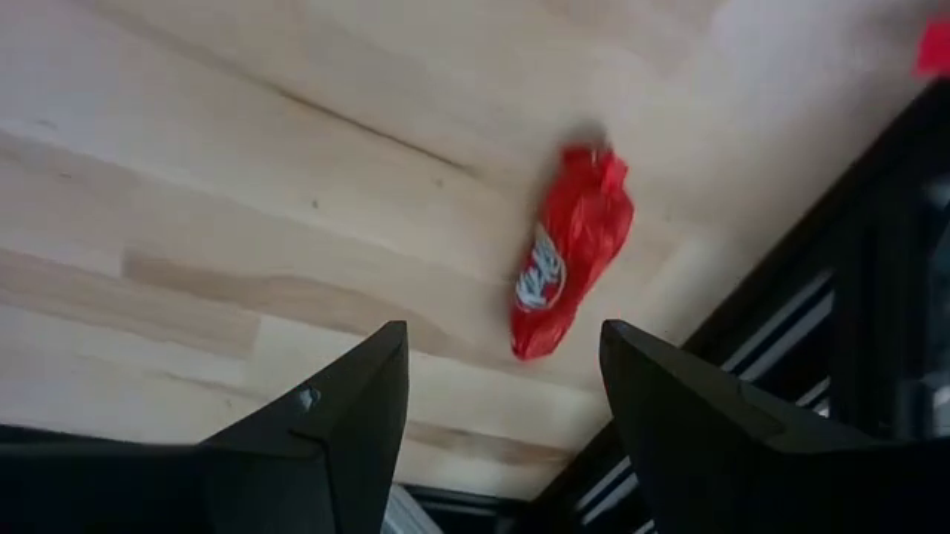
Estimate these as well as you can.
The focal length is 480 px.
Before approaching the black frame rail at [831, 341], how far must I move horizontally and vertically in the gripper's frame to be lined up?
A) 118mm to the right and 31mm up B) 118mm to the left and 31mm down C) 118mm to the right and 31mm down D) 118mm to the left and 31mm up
C)

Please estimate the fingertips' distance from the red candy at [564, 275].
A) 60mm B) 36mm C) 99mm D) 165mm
A)

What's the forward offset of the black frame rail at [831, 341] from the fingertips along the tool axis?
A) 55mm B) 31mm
A)

